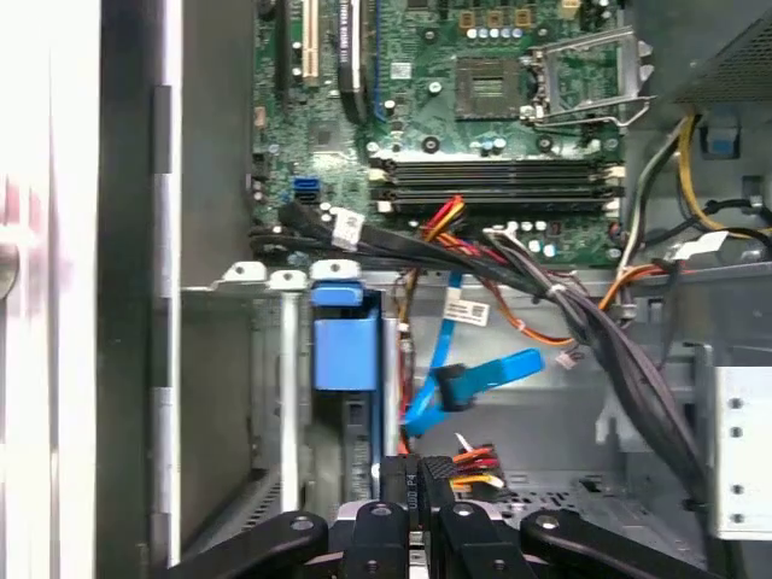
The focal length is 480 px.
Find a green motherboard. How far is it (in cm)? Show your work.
Location: (449, 79)
Edges: (253, 133), (618, 133)
Size in pixels = 618 − 253 = 365 px
Actual size ≈ 24.2 cm
Depth = focal length × actual size / size in pixels = 480 × 24.2 / 365 = 31.8 cm
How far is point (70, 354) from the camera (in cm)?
34.6
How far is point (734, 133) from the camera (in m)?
0.317
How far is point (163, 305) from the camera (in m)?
0.168
